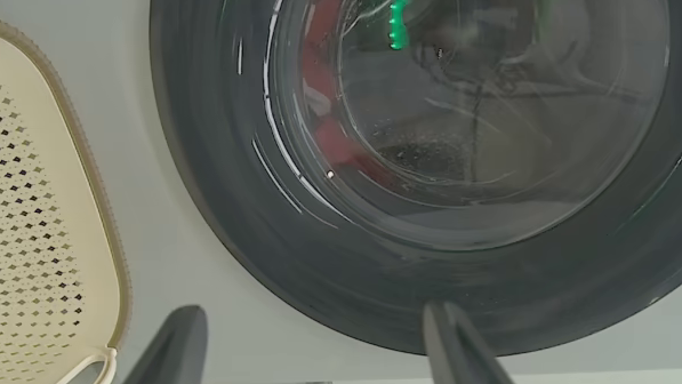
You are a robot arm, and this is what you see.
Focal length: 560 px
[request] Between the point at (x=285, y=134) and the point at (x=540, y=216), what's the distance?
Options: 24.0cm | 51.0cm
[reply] 24.0cm
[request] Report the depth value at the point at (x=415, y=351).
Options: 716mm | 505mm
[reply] 505mm
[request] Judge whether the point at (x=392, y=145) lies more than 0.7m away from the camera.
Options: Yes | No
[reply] No
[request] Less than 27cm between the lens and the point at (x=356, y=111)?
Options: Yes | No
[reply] No
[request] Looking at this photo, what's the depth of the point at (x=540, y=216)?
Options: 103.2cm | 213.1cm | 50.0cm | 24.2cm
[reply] 50.0cm
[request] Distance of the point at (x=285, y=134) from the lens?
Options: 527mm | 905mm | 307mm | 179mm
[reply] 527mm
